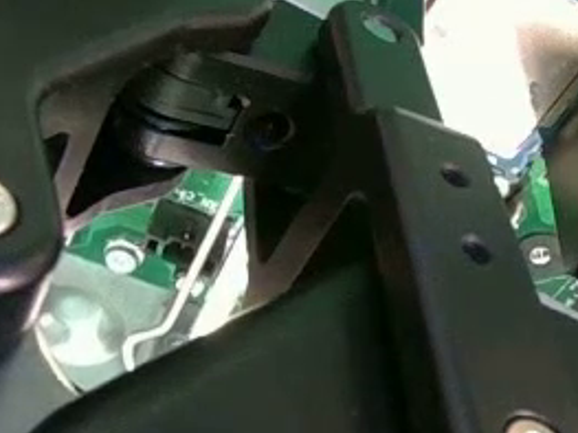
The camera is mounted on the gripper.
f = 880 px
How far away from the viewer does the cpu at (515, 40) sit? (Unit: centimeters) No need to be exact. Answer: Roughly 14 centimeters.
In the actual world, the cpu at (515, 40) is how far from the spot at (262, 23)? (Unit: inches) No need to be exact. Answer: Roughly 2 inches.
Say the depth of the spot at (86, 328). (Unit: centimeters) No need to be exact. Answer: Roughly 22 centimeters.
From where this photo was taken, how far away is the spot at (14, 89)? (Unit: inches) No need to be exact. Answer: Roughly 3 inches.
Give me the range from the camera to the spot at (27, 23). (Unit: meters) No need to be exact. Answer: Roughly 0.09 meters.
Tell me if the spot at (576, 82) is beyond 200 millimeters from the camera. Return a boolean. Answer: False
